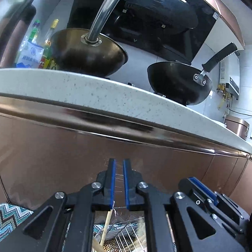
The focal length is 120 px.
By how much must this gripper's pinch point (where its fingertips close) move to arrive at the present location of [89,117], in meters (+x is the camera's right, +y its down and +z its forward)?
(-0.045, -0.052, 0.039)

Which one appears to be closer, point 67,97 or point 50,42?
point 67,97

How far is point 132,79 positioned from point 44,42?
57.0cm

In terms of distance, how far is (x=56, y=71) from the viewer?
135 mm

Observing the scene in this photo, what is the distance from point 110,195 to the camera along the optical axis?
0.238 ft

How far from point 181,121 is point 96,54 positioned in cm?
31.4

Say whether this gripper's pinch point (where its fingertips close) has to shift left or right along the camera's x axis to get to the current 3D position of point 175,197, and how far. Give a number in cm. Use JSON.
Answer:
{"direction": "right", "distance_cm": 4.2}

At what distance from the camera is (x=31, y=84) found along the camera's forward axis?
0.128 m

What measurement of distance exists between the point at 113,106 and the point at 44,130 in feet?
0.379

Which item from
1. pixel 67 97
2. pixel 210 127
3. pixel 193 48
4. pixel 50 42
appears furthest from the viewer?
pixel 193 48

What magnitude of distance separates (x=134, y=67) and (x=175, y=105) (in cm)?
63.5

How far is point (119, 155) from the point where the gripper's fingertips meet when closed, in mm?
67

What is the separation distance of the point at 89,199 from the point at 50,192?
203 mm

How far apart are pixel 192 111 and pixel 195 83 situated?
0.246 metres

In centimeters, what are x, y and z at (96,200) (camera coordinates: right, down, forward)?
(-1.9, 5.0, 6.7)

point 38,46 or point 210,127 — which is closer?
point 210,127

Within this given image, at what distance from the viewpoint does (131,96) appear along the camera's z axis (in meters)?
0.170

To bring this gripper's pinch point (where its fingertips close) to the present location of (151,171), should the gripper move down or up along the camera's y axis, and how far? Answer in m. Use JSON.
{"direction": "down", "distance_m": 0.050}

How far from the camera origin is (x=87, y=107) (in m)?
0.162

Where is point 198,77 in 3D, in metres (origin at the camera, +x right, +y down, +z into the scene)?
(0.261, -0.176, 0.345)

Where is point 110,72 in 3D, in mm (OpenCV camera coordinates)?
(-58, -209, 431)

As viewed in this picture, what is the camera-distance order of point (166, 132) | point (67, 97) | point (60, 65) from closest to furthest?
point (67, 97)
point (166, 132)
point (60, 65)

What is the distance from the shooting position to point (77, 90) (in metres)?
0.150

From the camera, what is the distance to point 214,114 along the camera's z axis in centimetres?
98.5

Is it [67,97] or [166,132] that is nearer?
[67,97]

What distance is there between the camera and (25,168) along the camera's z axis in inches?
6.29

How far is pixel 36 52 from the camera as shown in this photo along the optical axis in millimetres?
307
